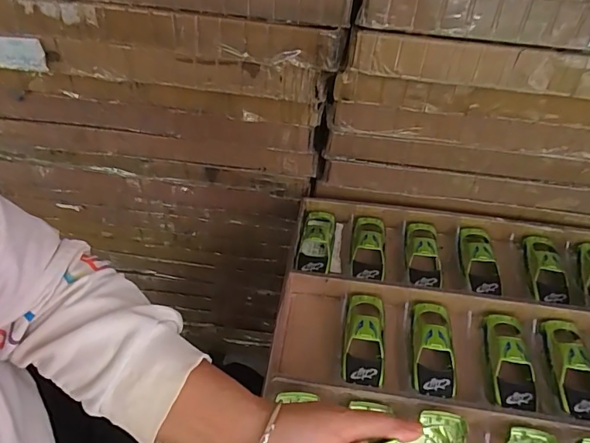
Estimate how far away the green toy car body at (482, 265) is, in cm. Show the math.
Opposite edges: (467, 226), (487, 294)
True size ~ 10.4 cm
Size in the image = sqrt((487 - 467)**2 + (294 - 226)**2) = 71 px
Focal length ~ 440 px
Depth = focal length * true size / size in the image = 440 * 10.4 / 71 = 64.5 cm
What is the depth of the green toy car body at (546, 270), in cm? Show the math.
Opposite edges: (536, 235), (555, 303)
True size ~ 10.1 cm
Size in the image = sqrt((555 - 536)**2 + (303 - 235)**2) = 71 px
Depth = focal length * true size / size in the image = 440 * 10.1 / 71 = 62.6 cm
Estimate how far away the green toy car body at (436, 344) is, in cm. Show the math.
Opposite edges: (432, 303), (434, 396)
True size ~ 11.7 cm
Size in the image = sqrt((434 - 432)**2 + (396 - 303)**2) = 93 px
Depth = focal length * true size / size in the image = 440 * 11.7 / 93 = 55.4 cm
